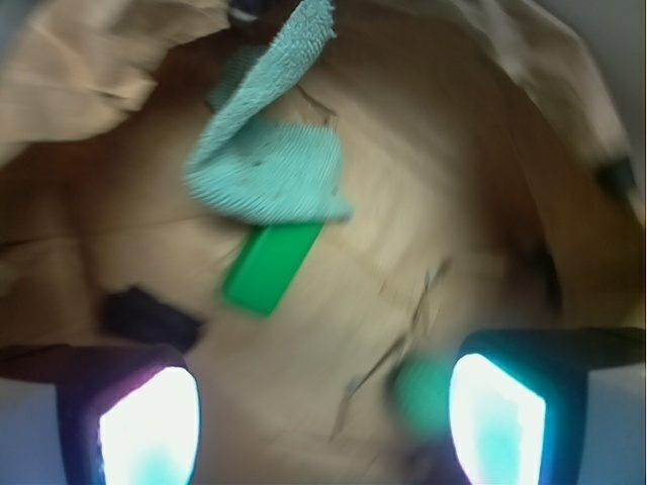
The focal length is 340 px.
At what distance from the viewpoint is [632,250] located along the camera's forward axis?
0.113 meters

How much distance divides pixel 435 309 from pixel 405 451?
91 millimetres

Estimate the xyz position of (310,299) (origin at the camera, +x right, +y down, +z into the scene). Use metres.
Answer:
(0.002, 0.030, 0.195)

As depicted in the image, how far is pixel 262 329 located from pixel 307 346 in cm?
2.8

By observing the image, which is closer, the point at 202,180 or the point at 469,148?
the point at 202,180

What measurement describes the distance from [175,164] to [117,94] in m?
0.086

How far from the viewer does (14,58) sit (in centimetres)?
8.0

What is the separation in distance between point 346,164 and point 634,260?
5.47 inches

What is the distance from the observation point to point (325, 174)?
0.540 ft

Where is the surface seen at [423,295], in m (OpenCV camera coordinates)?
(0.070, 0.029, 0.202)

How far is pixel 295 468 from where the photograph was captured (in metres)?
0.193

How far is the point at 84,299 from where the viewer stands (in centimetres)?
16.9

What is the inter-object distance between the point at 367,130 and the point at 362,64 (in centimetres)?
3.6

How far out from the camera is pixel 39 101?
77 millimetres

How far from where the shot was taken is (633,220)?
0.108 meters

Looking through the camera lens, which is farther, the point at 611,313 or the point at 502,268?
the point at 502,268

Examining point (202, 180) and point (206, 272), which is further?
point (206, 272)

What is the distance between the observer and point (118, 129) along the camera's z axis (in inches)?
6.72

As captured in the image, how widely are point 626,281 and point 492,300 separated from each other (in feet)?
0.287

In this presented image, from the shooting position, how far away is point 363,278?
19.9cm

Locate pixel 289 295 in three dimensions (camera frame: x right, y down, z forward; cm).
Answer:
(-1.0, 2.8, 19.2)
